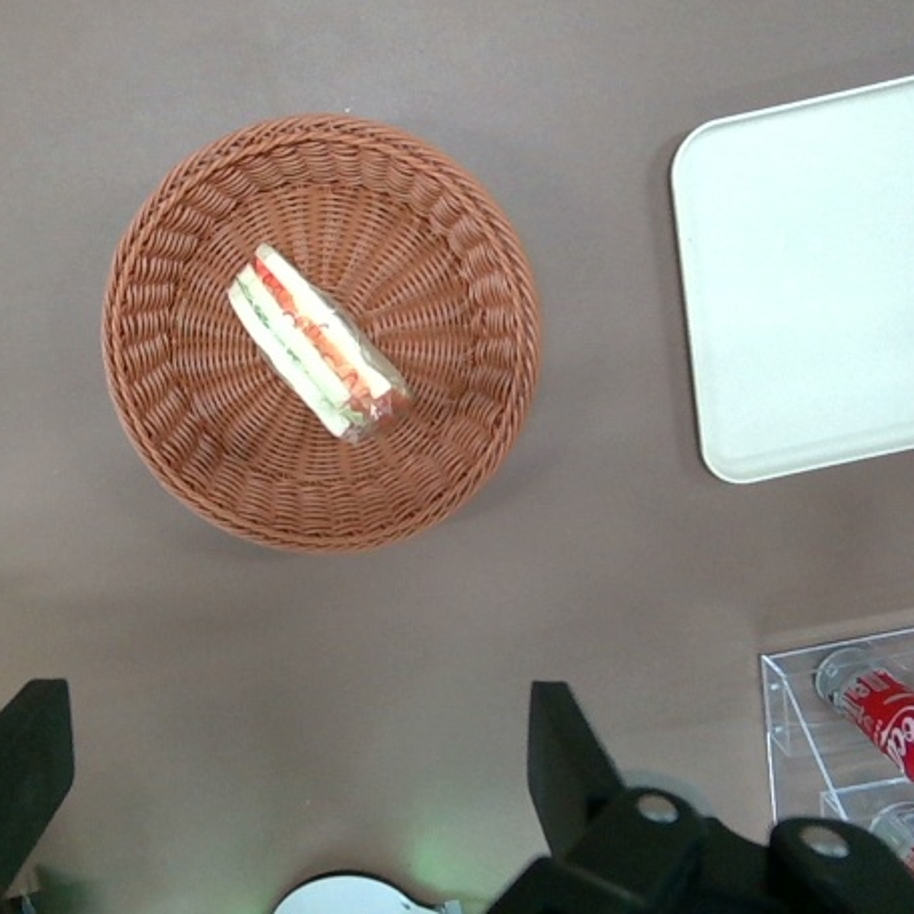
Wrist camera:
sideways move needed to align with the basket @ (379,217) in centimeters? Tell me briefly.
2.5 cm to the right or so.
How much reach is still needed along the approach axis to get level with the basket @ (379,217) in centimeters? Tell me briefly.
Approx. 40.8 cm.
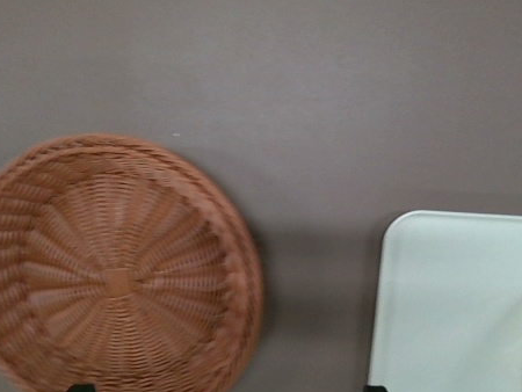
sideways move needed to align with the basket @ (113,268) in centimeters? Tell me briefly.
14.5 cm to the left or so.
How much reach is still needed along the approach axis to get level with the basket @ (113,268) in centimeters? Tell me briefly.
Approx. 30.3 cm.
